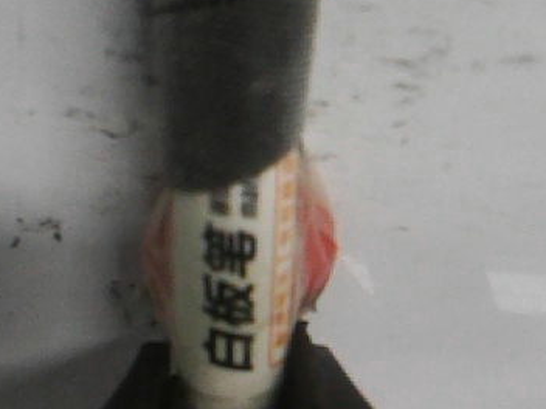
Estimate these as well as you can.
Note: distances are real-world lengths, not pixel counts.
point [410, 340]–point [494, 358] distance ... 15 millimetres
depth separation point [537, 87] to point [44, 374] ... 23 millimetres
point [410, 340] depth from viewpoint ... 130 millimetres
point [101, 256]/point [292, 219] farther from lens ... point [101, 256]
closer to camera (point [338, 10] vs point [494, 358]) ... point [338, 10]
